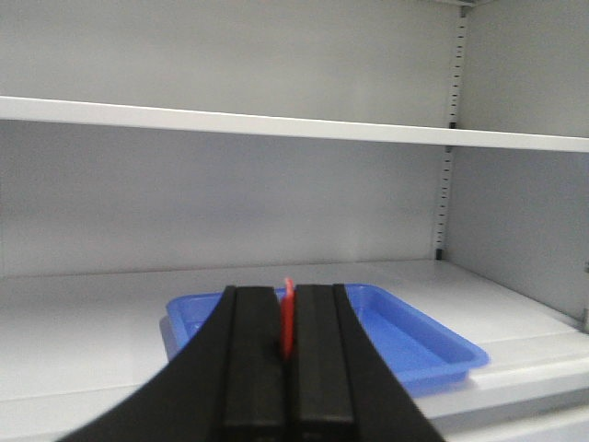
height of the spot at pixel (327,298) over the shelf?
Roughly 23.5 cm
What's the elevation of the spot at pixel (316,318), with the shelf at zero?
Roughly 23.3 cm
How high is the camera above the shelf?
Roughly 27.5 cm
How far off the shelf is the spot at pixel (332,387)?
Roughly 23.1 cm
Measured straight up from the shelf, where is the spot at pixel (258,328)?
Roughly 23.0 cm
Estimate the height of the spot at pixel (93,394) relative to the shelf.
Roughly 0.0 cm
